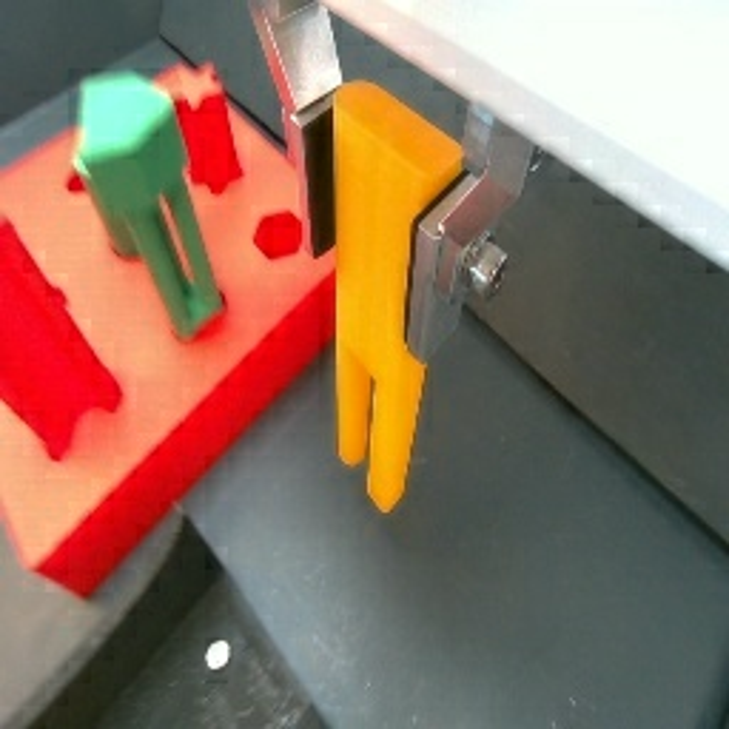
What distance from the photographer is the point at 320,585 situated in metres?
0.249

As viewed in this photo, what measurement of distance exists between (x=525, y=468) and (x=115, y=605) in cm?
22.9

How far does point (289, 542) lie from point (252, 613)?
0.117ft

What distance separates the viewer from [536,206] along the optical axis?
290 mm

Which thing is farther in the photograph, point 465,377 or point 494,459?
point 465,377

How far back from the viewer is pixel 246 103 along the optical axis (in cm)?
42.7

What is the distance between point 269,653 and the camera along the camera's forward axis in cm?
22.8

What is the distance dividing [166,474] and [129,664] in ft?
0.238

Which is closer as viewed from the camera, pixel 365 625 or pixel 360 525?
pixel 365 625

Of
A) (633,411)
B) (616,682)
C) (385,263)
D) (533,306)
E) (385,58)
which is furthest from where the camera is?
(385,58)

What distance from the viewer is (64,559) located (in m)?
0.219

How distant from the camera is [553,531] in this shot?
0.260 meters

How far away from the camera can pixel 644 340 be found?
0.261 m

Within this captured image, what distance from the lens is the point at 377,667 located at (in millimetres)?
231

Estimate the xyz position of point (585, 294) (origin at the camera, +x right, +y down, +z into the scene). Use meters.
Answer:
(0.144, -0.033, 0.277)

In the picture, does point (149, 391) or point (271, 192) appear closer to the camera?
point (149, 391)

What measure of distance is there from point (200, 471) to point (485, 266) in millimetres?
223

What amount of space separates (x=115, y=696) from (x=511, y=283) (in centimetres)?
29.0

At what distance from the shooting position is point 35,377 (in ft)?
0.667

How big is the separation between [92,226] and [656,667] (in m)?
0.392

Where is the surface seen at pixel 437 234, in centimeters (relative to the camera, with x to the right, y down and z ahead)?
(1.8, -2.2, 9.9)

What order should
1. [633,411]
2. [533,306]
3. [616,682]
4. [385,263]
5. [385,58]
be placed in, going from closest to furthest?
[385,263] → [616,682] → [633,411] → [533,306] → [385,58]

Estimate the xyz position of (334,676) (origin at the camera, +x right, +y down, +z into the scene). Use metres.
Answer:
(-0.011, 0.122, 0.230)
